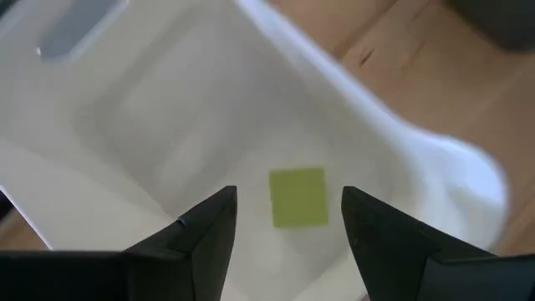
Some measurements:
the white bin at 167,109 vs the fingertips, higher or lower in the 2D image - higher
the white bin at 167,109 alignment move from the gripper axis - left by 80 millimeters, then up by 21 millimeters
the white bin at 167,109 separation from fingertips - 119 millimeters
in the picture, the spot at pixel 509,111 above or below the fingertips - above
